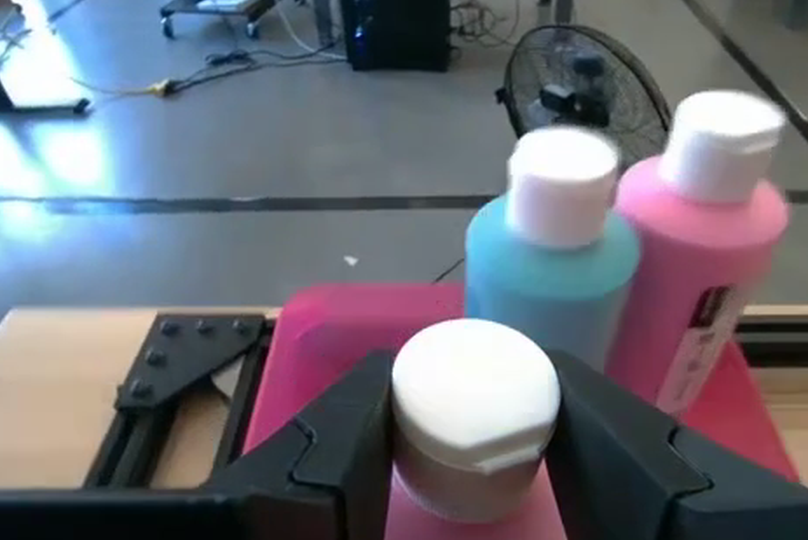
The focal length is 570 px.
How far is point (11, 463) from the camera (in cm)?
26.9
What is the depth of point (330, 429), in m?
0.072
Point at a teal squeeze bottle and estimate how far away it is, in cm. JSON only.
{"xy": [554, 247], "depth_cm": 15.5}
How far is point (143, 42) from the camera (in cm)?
288.9
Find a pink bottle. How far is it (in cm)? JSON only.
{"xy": [700, 203], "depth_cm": 16.3}
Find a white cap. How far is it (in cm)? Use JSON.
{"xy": [728, 123], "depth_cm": 15.8}
